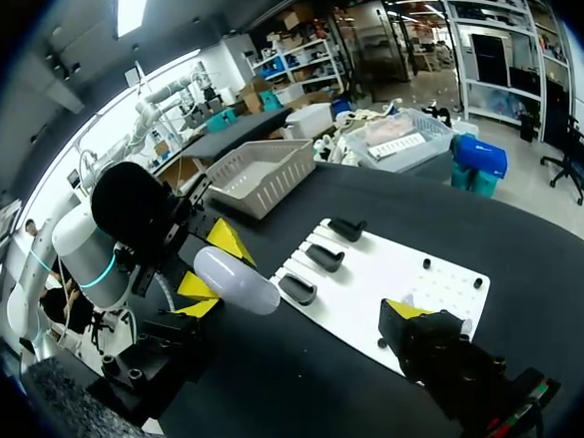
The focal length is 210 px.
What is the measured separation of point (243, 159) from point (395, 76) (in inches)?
206.70

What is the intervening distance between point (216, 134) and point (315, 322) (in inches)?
80.98

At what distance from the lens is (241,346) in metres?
0.268

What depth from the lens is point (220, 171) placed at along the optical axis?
2.284 feet

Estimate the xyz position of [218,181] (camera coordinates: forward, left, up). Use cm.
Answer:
(70.1, 26.0, 13.4)

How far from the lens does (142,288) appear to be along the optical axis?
0.154 metres

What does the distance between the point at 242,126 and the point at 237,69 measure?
12.226 ft

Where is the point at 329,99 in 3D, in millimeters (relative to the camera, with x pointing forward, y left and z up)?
(2860, -564, 1870)

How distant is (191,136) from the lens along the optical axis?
289.1 cm

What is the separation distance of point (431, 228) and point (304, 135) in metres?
1.583

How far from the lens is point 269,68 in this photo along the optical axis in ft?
12.556

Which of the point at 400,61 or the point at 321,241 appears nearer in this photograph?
the point at 321,241

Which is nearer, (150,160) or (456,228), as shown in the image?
(456,228)

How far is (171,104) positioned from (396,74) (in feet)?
16.146

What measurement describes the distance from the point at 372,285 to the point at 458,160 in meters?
1.165

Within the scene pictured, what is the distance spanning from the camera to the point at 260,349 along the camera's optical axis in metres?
0.255

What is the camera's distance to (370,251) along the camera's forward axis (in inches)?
11.59

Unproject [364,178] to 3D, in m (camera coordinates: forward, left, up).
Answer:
(0.442, -0.161, 0.092)

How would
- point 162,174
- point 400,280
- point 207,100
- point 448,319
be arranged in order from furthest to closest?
point 162,174
point 207,100
point 400,280
point 448,319

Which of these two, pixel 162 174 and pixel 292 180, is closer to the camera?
pixel 292 180

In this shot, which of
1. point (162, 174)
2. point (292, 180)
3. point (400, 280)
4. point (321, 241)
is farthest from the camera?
point (162, 174)

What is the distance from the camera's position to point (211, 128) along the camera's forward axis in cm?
208.6

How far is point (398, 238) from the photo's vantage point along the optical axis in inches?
11.68
